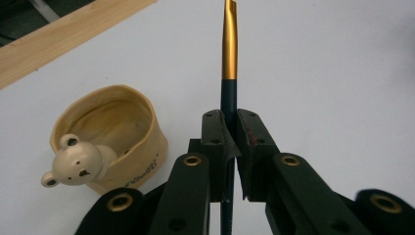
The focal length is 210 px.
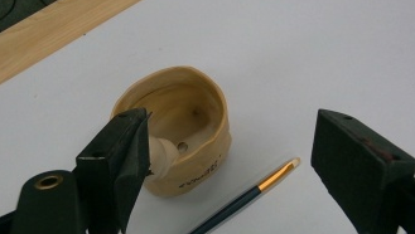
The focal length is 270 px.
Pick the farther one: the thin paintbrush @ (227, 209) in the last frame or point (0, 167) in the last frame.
point (0, 167) in the last frame

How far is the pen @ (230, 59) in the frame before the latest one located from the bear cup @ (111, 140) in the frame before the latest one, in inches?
~7.0 in

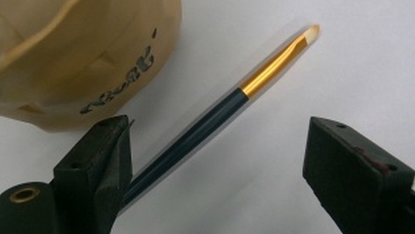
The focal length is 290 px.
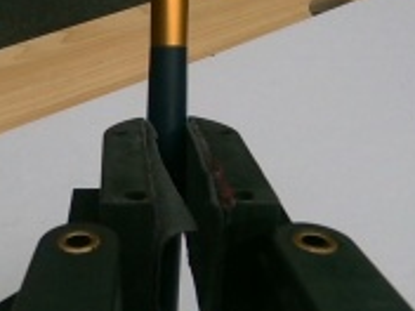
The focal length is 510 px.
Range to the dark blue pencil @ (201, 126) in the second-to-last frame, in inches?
~5.0 in

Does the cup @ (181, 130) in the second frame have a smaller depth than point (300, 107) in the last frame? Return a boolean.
true

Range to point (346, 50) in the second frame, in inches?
~10.7 in

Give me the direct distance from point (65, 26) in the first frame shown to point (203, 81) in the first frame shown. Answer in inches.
~10.0 in

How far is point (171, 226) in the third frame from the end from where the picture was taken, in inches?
~8.7 in

